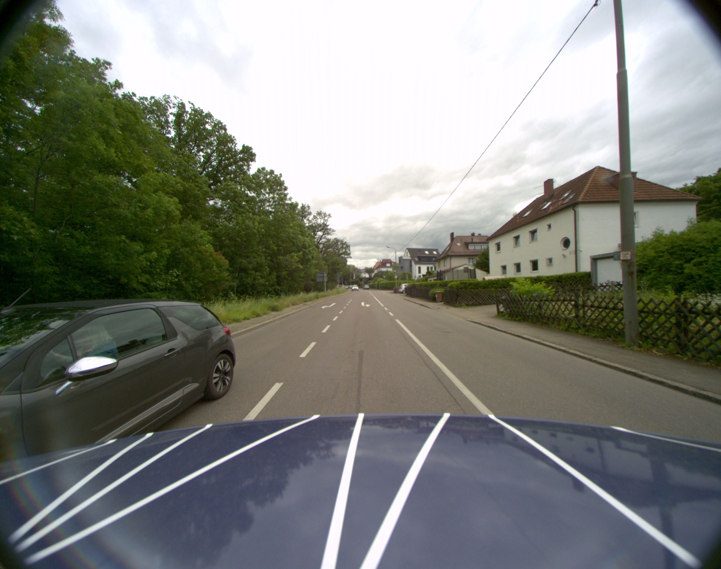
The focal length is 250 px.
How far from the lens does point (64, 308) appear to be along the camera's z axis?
9.64 metres

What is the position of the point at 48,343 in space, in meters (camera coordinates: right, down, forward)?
(-2.38, 0.42, 1.92)

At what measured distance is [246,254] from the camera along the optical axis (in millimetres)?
23735

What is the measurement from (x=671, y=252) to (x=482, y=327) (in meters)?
6.17

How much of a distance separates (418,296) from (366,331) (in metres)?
19.6

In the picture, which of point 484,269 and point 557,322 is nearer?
point 557,322

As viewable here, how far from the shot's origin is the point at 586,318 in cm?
764

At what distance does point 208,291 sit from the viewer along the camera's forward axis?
1678 cm

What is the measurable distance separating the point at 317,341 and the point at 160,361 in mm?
5107

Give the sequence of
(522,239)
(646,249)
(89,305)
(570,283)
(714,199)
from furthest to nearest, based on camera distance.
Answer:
(714,199), (522,239), (570,283), (89,305), (646,249)

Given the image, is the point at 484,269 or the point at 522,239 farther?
the point at 484,269

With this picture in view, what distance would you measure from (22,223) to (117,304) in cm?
524

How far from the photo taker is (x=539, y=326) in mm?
8460

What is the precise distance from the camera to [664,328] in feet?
18.3

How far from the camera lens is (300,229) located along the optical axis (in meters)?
28.4

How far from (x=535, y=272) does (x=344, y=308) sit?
1841 cm

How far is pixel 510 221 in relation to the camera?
30115 mm

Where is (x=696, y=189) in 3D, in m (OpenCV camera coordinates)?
(39.93, -11.63, 30.18)

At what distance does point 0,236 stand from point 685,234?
20.6m

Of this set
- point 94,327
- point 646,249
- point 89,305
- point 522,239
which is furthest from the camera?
point 522,239

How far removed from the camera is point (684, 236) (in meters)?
7.73

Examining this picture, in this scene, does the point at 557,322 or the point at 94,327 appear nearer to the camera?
the point at 94,327

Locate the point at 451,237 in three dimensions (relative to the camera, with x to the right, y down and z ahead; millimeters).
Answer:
(18145, -9932, 51010)
